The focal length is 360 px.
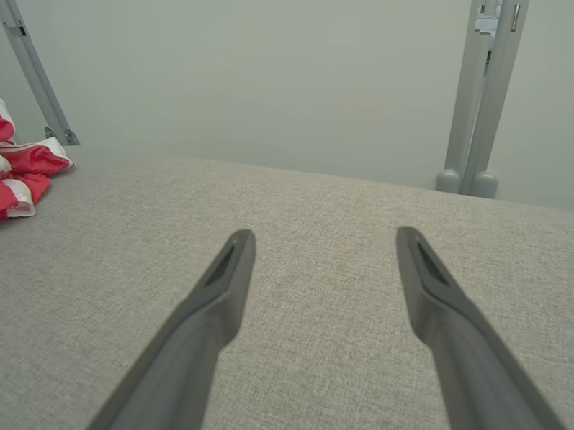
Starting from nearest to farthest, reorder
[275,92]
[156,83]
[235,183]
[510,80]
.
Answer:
[235,183] < [510,80] < [275,92] < [156,83]

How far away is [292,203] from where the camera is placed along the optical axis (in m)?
0.322

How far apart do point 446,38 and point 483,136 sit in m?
0.164

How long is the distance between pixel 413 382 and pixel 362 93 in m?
0.505

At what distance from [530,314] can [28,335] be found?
0.301 m

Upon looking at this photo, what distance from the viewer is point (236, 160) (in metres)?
0.770

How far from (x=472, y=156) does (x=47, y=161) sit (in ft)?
1.960

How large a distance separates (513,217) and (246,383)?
250 mm

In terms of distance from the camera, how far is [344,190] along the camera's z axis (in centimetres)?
34.5

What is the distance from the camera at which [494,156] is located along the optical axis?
1.820 feet

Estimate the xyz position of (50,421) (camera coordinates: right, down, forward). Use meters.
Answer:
(-0.116, 0.102, 0.178)

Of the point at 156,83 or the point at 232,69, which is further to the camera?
the point at 156,83

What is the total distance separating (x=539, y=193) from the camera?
55.4 centimetres

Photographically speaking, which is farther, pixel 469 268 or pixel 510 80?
pixel 510 80

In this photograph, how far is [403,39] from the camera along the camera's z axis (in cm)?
51.1

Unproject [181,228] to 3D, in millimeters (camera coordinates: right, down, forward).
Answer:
(-87, 11, 300)

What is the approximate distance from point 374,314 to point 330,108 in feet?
1.582

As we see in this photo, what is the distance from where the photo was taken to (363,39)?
534mm

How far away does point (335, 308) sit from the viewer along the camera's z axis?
0.214m

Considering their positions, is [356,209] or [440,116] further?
[440,116]

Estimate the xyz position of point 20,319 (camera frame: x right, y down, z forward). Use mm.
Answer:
(-171, 67, 235)

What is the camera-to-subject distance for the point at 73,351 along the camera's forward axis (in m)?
0.210

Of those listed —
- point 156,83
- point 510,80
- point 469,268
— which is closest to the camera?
point 469,268
